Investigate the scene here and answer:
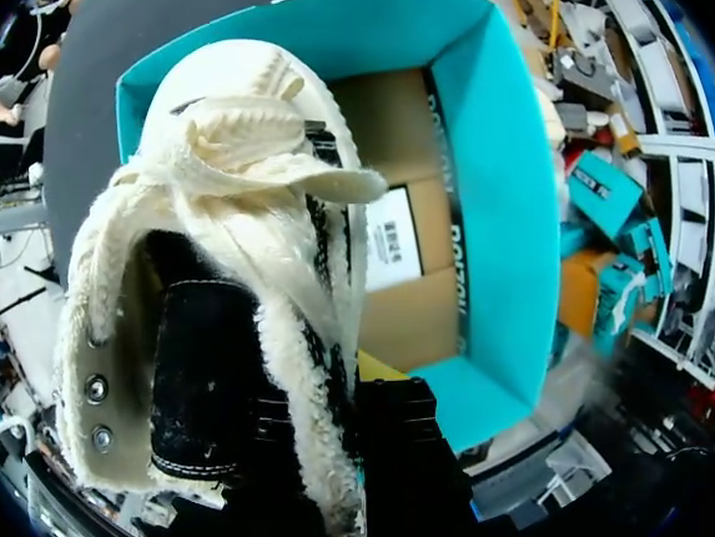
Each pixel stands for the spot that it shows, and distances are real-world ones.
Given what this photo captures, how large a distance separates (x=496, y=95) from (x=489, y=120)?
0.025m

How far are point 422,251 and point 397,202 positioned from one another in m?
0.065

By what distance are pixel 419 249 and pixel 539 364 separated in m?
0.187

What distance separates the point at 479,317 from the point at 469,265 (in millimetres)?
64

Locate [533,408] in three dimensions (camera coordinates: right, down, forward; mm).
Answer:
(199, 160, 219)

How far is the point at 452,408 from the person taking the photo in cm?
26.0

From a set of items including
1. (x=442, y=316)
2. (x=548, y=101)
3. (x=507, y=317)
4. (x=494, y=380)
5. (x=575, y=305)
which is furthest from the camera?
(x=575, y=305)

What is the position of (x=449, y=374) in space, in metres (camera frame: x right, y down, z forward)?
(0.124, 0.142, 0.321)

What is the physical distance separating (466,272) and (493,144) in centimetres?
15.2

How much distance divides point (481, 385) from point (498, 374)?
0.029 m

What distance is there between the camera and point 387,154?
27.2 cm

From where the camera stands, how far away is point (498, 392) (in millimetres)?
258

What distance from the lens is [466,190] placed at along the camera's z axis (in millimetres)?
251

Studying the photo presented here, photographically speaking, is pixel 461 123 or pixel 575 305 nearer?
pixel 461 123

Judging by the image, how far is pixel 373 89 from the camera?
24.8 centimetres

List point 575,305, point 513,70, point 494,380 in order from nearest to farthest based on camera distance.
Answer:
point 513,70 → point 494,380 → point 575,305

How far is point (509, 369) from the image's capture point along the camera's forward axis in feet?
0.796

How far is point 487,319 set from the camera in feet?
0.894

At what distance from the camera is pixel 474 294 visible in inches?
11.30

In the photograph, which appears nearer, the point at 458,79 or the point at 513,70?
the point at 513,70

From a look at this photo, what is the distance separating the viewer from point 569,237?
96.7 cm

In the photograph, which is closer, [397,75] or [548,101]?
[397,75]

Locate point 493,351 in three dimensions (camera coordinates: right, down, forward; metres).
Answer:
(0.159, 0.098, 0.270)
